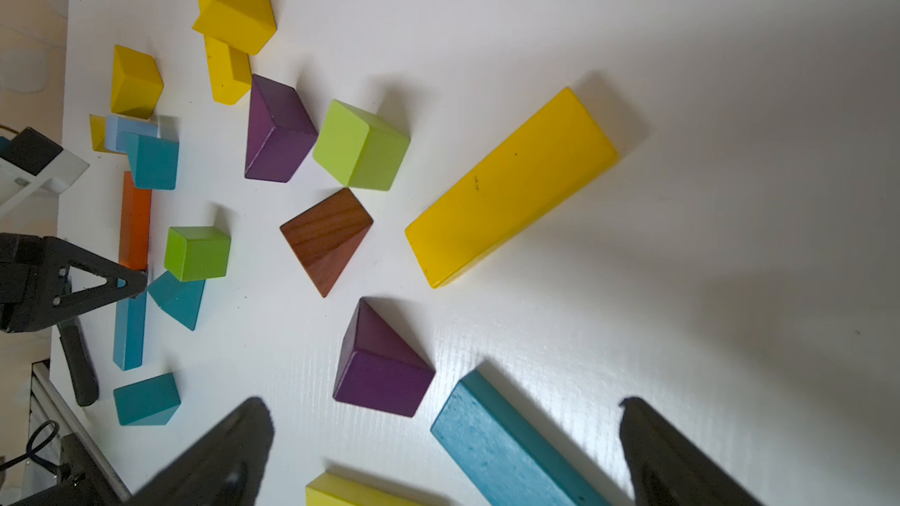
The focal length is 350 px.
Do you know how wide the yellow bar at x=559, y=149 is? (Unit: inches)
Just about 1.2 inches.

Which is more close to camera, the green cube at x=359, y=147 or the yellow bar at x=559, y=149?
The yellow bar, by the look of it.

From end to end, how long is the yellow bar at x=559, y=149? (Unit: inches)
About 3.4 inches, I think.

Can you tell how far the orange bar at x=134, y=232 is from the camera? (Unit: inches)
Roughly 13.2 inches.

